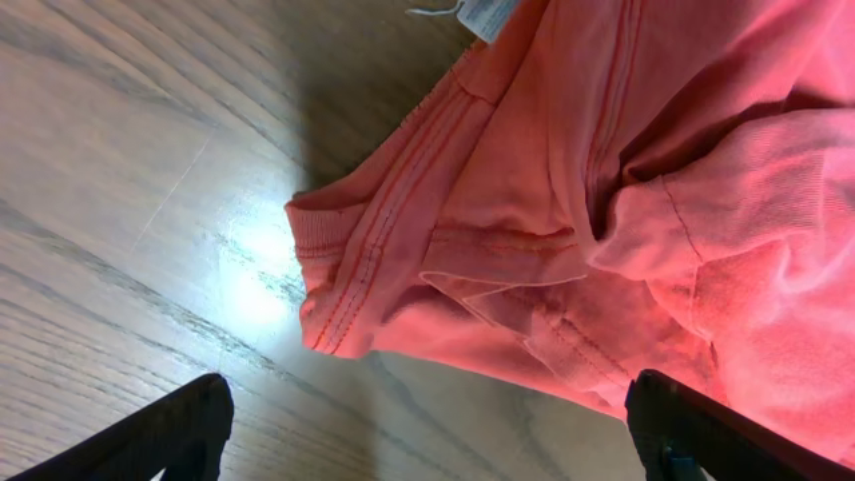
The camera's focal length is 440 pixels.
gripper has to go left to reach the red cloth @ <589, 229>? No.
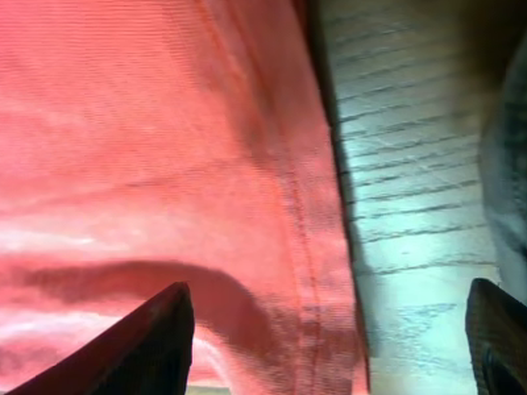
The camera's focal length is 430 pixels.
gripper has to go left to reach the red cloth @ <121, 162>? Yes.
